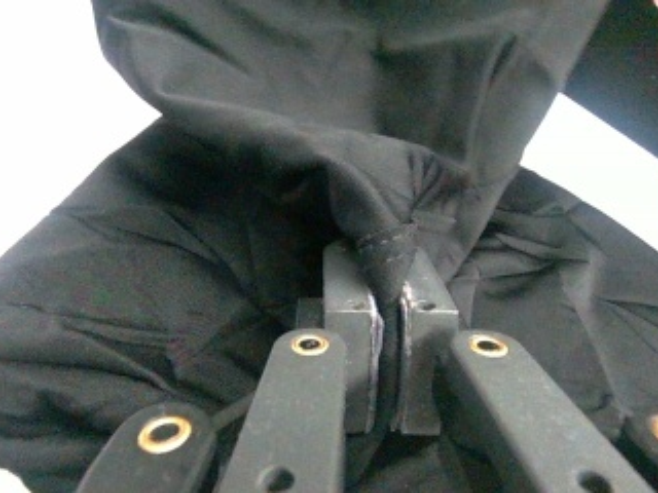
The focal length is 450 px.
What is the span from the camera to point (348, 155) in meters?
0.103

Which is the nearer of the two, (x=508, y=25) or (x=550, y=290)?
(x=508, y=25)

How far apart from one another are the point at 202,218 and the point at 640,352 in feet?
0.621

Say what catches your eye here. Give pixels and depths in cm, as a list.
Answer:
- black cloth (235, 206): 13.4 cm

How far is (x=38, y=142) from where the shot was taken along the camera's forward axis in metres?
0.134

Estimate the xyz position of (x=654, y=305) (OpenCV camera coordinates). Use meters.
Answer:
(0.156, 0.028, 0.212)

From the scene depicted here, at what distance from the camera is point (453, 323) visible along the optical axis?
82 millimetres

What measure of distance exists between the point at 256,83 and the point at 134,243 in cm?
6.0

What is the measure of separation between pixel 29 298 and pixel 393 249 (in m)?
0.075

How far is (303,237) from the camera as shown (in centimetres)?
12.9

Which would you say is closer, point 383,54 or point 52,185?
point 52,185

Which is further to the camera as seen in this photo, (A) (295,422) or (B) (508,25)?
(B) (508,25)

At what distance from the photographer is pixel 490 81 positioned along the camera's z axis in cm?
14.5

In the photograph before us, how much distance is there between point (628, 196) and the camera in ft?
0.957

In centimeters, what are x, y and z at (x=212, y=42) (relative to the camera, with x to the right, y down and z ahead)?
(-3.3, -5.9, 12.7)

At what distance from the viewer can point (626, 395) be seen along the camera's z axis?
170 mm

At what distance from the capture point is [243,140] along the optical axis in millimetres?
101

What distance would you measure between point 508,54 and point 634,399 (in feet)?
0.452
